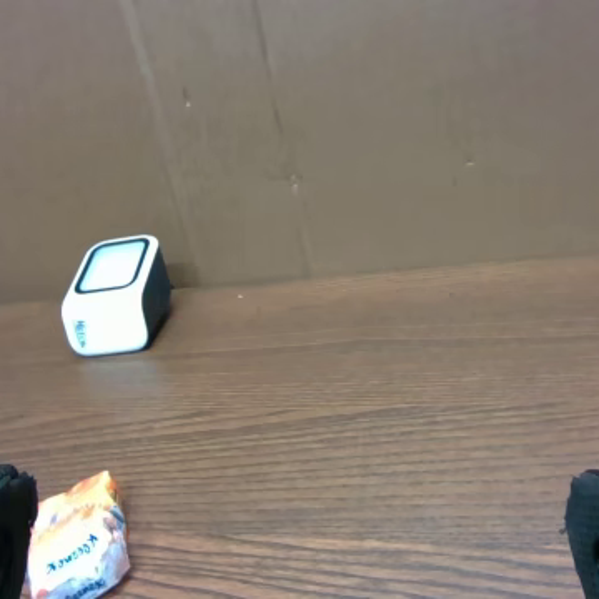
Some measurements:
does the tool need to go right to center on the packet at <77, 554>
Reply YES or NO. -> NO
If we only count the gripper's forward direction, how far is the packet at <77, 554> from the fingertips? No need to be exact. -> Around 14 cm to go.
